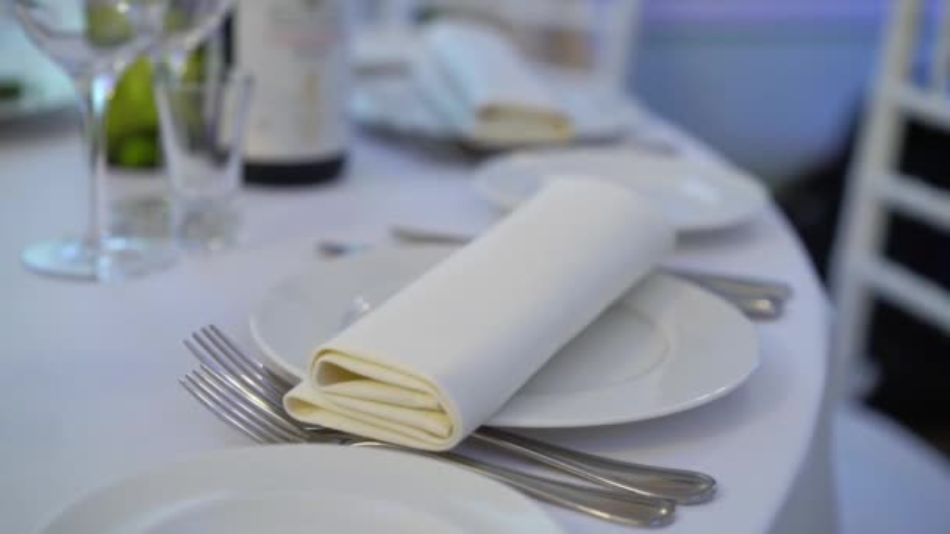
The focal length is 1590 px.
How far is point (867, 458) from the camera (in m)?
1.108
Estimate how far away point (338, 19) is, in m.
0.942
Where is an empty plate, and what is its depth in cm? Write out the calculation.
Position in the image: (636, 172)
Opposite edges: (480, 169), (767, 197)
Span in the image = sqrt((767 - 480)^2 + (197 - 169)^2) = 288 px
True span ≈ 17.8 cm
Depth = focal length * true span / span in the image = 1590 * 17.8 / 288 = 98.3 cm
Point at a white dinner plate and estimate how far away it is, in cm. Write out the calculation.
Position in the image: (578, 378)
Opposite edges: (255, 308), (752, 369)
Span in the image = sqrt((752 - 255)^2 + (369 - 308)^2) = 501 px
True span ≈ 21.5 cm
Depth = focal length * true span / span in the image = 1590 * 21.5 / 501 = 68.2 cm
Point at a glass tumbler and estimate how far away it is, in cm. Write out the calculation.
Position in the image: (203, 155)
Opposite edges: (202, 80), (207, 250)
Span in the image = sqrt((207 - 202)^2 + (250 - 80)^2) = 170 px
True span ≈ 9.2 cm
Depth = focal length * true span / span in the image = 1590 * 9.2 / 170 = 86.0 cm
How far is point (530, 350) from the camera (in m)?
0.634
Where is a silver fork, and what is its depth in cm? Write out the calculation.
Position in the image: (494, 437)
Opposite edges: (185, 344), (710, 498)
Span in the image = sqrt((710 - 185)^2 + (498 - 344)^2) = 547 px
True span ≈ 21.0 cm
Depth = focal length * true span / span in the image = 1590 * 21.0 / 547 = 61.0 cm
